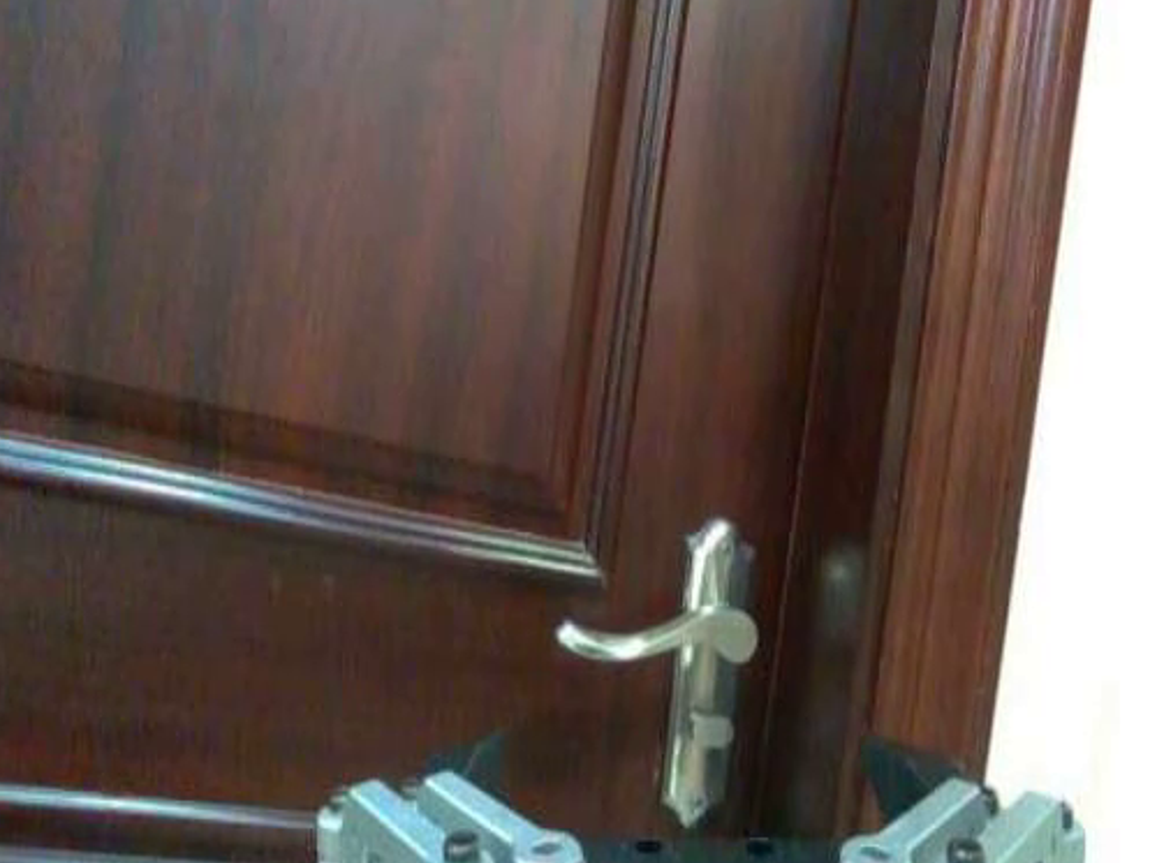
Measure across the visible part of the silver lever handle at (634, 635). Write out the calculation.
Actual size ≈ 12.6 cm
Opposite edges: (556, 635), (757, 635)
Size in pixels = 757 - 556 = 201 px
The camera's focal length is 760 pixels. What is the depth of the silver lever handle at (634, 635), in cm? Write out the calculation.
Distance = focal length × actual size / size in pixels = 760 × 12.6 / 201 = 47.6 cm
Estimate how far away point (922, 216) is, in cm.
42.4
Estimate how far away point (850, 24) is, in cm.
50.5
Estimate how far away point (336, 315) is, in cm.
43.9
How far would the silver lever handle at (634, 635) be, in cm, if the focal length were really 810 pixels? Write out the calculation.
Distance = focal length × actual size / size in pixels = 810 × 12.6 / 201 = 50.8 cm
